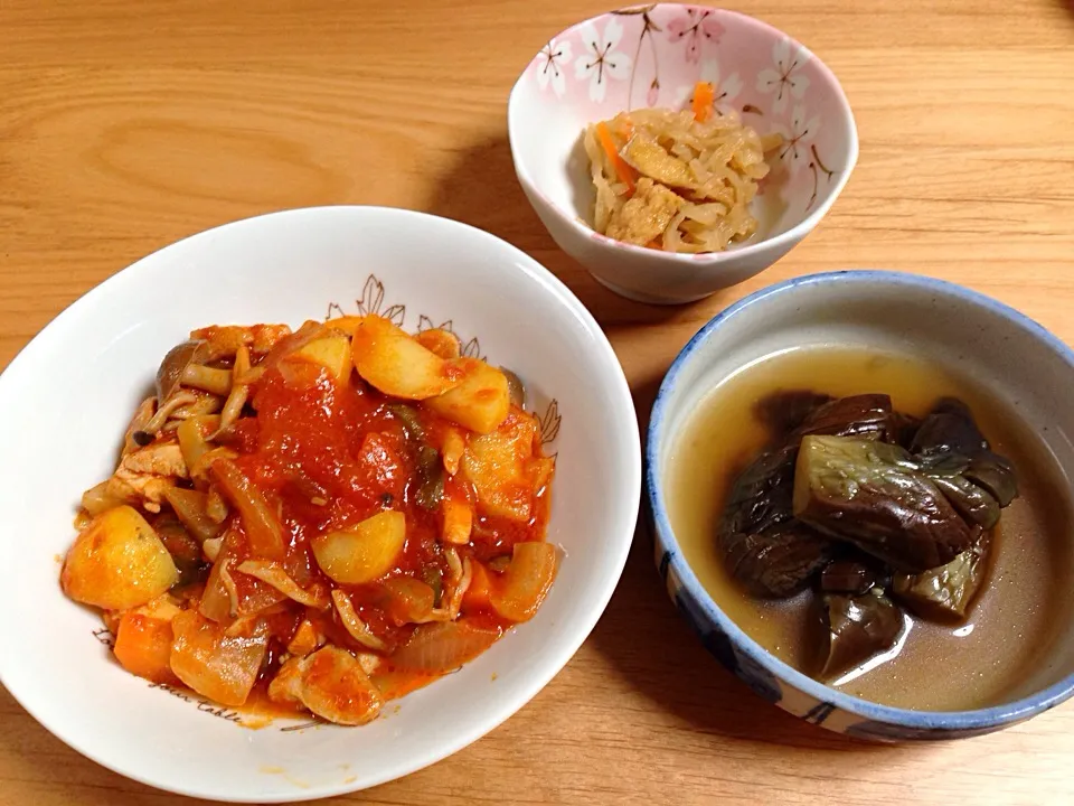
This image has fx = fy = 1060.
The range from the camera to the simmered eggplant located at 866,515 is 32.3 cm.
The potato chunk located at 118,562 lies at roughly 31.4 cm from the camera.
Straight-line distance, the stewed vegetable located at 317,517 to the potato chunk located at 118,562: 5.9 cm.
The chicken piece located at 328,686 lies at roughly 30.9 cm from the camera.
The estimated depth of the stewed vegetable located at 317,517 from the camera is 32.2 cm.
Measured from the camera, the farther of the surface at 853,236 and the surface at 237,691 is the surface at 853,236.
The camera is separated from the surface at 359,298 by 38.5 cm.
